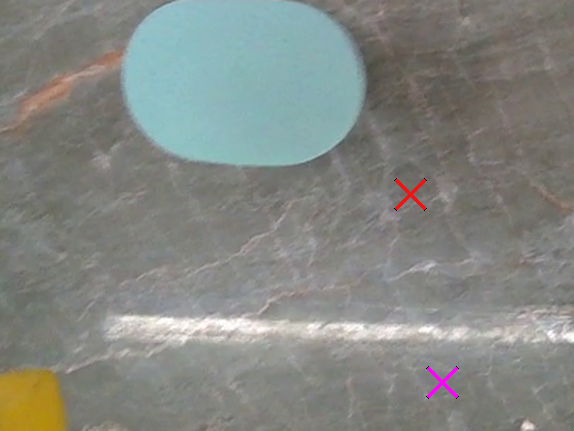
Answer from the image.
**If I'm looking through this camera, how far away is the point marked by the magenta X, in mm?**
177

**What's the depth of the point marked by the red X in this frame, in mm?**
166

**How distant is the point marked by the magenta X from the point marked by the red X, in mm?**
57

